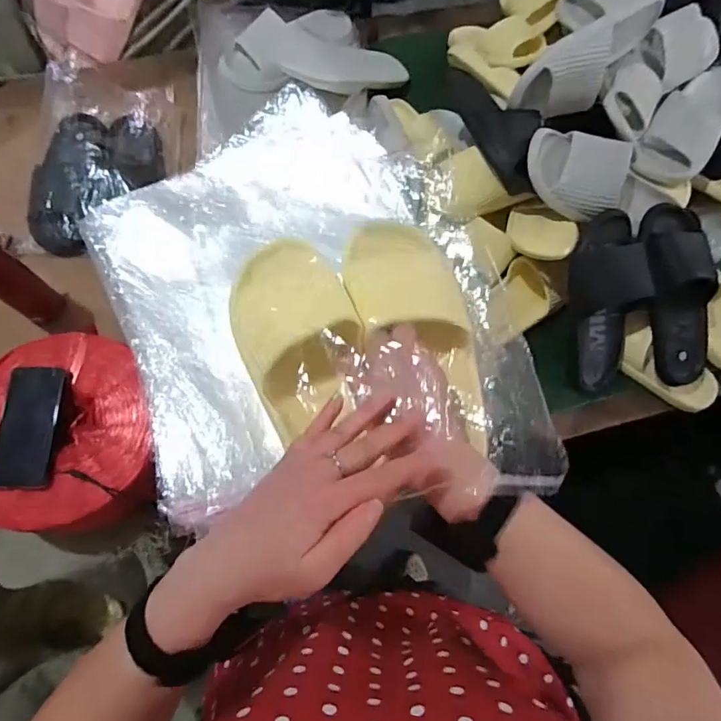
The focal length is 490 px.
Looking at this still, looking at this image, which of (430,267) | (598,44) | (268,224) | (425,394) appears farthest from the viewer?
(598,44)

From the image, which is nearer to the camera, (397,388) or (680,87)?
(397,388)

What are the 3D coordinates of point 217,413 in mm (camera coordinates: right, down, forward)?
(-144, 54, 488)

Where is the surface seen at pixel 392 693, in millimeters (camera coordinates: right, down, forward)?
(20, 207, 293)

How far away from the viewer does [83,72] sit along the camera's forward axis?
1030 millimetres

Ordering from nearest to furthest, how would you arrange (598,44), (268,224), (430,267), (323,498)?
1. (323,498)
2. (430,267)
3. (268,224)
4. (598,44)

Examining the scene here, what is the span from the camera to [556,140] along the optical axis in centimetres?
76.6

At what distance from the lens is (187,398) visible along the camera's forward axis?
489 millimetres

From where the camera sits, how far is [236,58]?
98.7cm

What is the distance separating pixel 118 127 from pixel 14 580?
81.4cm

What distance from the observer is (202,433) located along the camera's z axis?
0.479 metres

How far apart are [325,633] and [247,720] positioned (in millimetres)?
114

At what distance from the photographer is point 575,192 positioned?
76.0cm

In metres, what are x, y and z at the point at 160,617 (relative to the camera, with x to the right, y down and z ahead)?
(-0.131, 0.169, 0.312)

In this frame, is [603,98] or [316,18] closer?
[603,98]

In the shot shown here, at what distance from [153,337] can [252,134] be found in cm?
26.6

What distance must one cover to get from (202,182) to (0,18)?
2.924 feet

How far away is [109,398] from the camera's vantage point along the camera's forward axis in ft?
2.204

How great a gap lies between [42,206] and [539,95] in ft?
2.788

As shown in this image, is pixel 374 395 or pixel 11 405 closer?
pixel 374 395

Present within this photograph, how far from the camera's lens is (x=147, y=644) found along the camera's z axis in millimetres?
312

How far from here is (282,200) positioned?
22.74 inches

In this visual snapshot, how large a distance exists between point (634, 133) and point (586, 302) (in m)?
0.320
